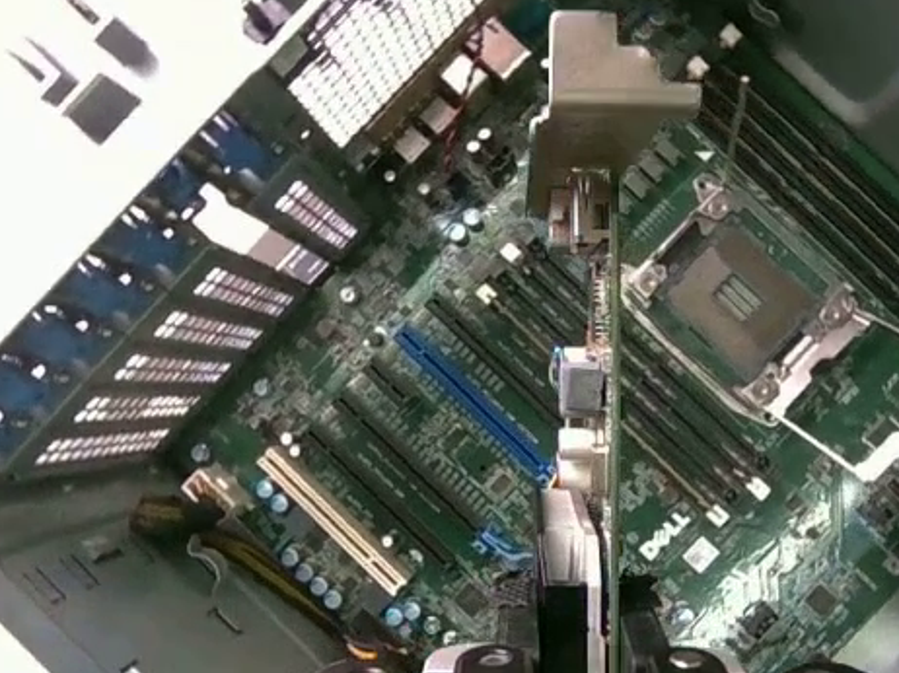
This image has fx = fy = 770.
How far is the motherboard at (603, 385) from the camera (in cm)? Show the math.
Real span ≈ 30.3 cm
Edge pixels: (362, 156), (858, 628)
Apparent span = sqrt((858 - 362)^2 + (628 - 156)^2) = 685 px
Depth = focal length * real span / apparent span = 770 * 30.3 / 685 = 34.1 cm
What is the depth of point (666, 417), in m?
0.344
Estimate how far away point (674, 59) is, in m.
0.349
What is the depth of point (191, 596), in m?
0.292
